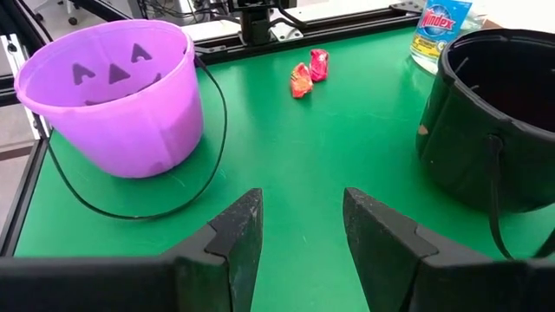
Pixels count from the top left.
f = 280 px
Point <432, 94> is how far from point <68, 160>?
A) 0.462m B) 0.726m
A)
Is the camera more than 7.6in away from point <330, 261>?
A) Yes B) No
A)
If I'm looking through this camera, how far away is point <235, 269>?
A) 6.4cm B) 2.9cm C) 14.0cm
A)
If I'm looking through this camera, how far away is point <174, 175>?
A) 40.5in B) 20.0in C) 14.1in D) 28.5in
C)
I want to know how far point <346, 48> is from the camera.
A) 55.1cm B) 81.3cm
A)
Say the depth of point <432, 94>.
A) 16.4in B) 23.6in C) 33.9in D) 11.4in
D)
